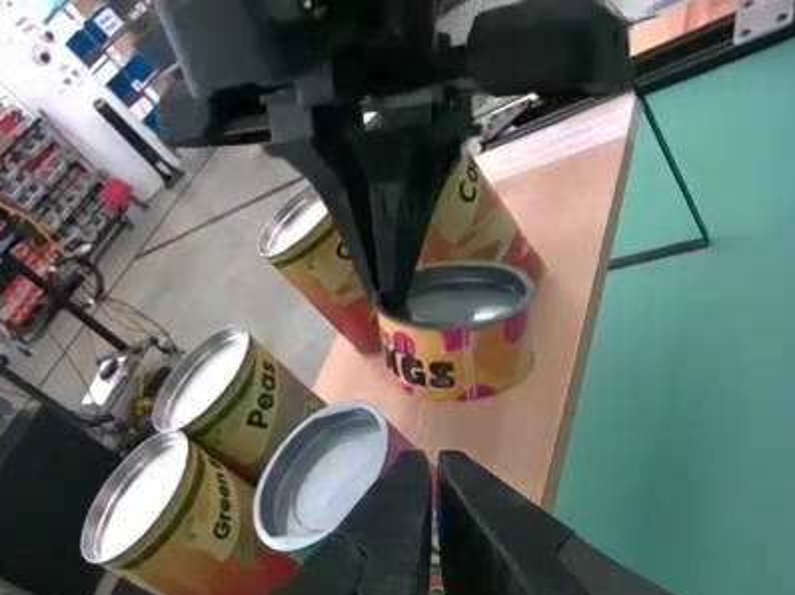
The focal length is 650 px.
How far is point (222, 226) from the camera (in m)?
4.299
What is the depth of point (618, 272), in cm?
54.9
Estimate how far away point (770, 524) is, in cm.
35.2
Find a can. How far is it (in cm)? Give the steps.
Location: (170, 536)
Edge pixels: (151, 591), (238, 477)
Size in the image = √((238 − 151)² + (591 − 477)²) = 143 px
Physical size ≈ 6.0 cm
Depth = focal length × physical size ÷ size in the image = 650 × 6.0 ÷ 143 = 27.3 cm
